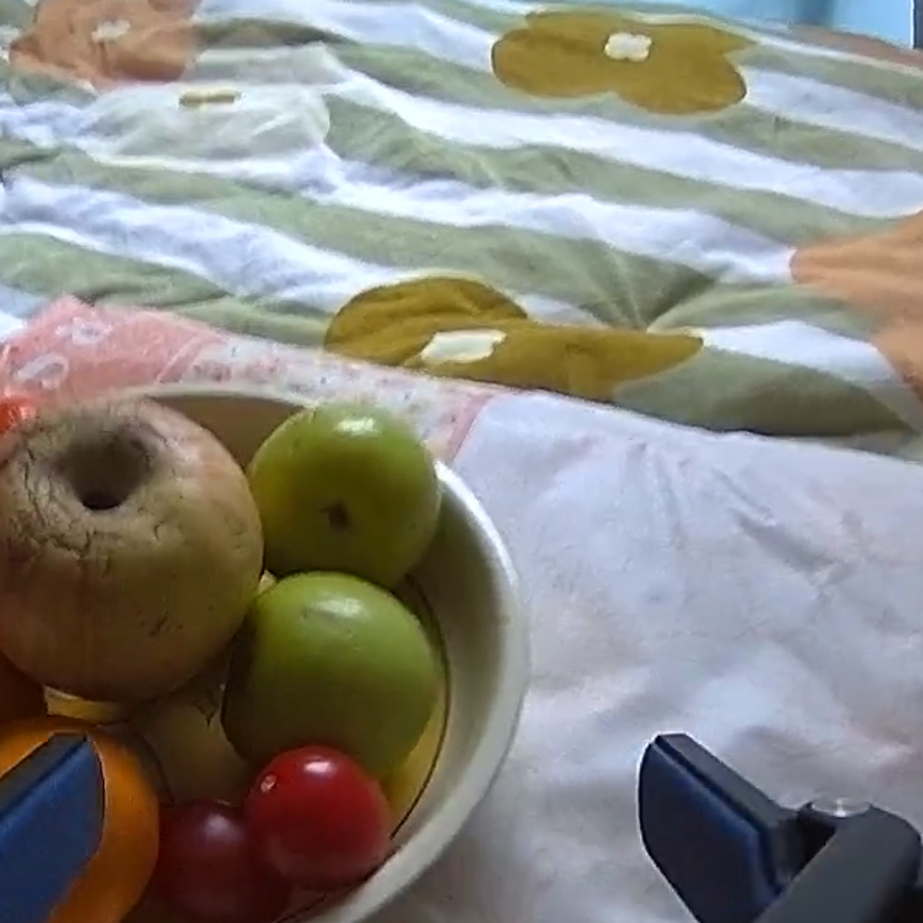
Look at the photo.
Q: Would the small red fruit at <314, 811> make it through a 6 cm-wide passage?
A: yes
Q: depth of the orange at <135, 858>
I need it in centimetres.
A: 21.2 cm
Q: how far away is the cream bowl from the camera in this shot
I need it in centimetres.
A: 28.6 cm
